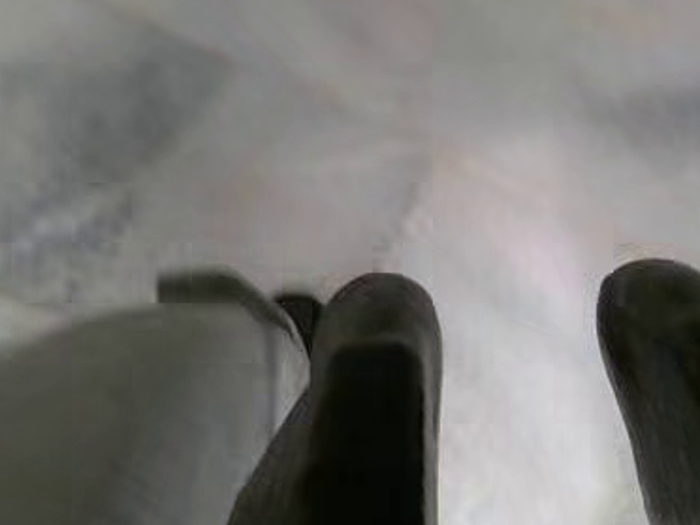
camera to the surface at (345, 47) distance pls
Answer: 61.9 cm
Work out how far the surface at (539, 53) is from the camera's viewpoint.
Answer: 60.8 cm
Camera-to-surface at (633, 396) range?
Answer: 8.6 cm
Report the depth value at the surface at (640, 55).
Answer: 60.2 cm
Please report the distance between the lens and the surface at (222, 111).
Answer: 63.0 cm
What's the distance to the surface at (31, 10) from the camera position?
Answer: 64.1 cm
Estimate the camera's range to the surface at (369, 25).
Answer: 61.7 cm
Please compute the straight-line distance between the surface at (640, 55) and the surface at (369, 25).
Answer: 22.3 cm
